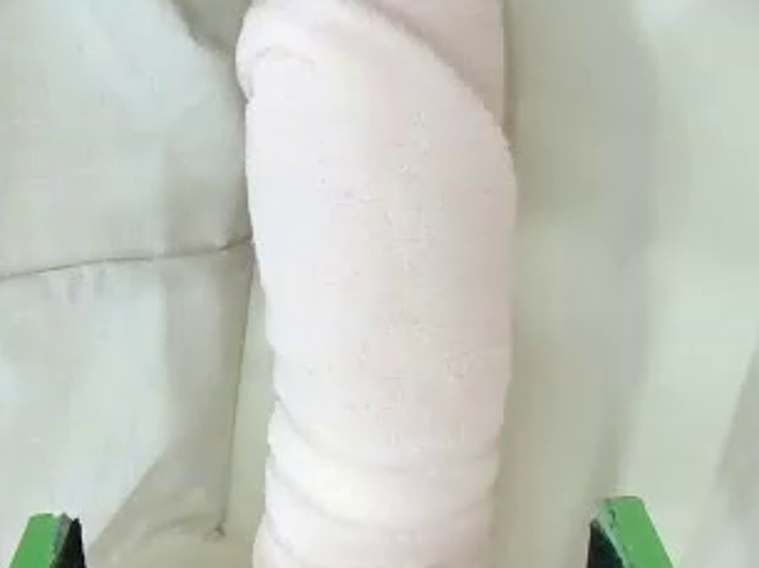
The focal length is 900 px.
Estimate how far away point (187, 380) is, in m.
0.297
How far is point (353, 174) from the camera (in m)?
0.220
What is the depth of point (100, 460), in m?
0.274
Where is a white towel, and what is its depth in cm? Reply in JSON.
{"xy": [383, 189], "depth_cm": 22.1}
